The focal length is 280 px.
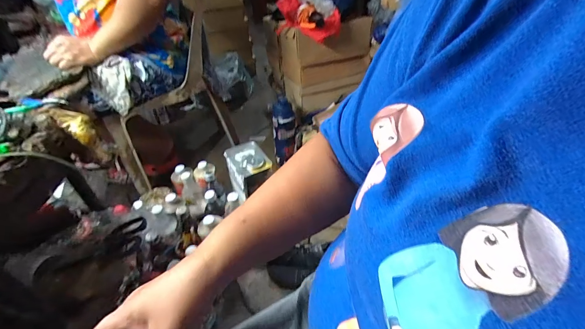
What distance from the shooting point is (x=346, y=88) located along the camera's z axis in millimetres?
1151

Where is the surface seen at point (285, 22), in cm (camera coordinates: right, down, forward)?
(-2.6, -54.6, 108.3)

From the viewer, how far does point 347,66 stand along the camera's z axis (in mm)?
1092

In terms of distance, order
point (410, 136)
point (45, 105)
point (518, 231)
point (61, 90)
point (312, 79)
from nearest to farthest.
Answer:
point (518, 231)
point (410, 136)
point (45, 105)
point (61, 90)
point (312, 79)

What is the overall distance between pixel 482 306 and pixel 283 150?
106.3 centimetres

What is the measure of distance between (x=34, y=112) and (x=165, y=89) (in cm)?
46.0

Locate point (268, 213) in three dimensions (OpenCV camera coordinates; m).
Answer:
(-0.024, 0.049, 0.280)

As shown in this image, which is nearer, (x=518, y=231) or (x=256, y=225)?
(x=518, y=231)

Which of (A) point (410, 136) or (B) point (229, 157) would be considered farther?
(B) point (229, 157)

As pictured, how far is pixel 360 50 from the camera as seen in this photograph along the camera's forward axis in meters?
1.151

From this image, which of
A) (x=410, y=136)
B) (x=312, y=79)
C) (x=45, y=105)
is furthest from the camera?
(x=312, y=79)

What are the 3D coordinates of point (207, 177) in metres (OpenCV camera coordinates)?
(-0.268, 0.042, 0.883)

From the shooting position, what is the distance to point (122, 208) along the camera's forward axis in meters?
0.707

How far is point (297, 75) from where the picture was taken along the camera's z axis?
1147 mm

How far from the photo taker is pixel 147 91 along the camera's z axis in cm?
84.3

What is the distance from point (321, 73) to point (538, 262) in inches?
40.70

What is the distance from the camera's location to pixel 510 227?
0.408 ft

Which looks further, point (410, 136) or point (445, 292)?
point (410, 136)

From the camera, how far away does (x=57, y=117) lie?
0.449m

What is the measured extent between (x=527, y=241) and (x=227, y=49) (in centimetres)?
209.9

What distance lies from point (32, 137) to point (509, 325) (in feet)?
1.774

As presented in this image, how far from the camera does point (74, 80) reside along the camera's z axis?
71.2 cm
